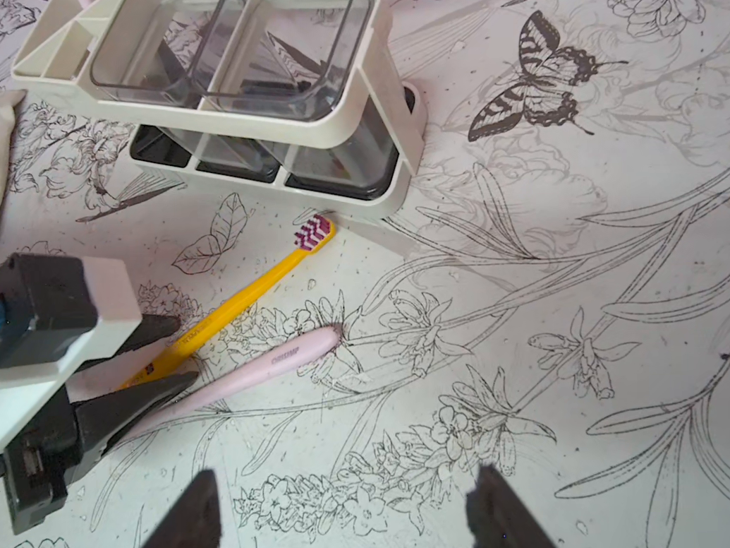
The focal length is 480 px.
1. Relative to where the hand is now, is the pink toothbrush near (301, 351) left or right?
Left.
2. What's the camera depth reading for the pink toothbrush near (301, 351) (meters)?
0.27m.
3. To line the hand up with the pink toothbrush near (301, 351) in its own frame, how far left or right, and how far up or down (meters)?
0.03m to the left, then 0.09m down.
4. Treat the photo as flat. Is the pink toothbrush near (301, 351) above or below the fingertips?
Above.
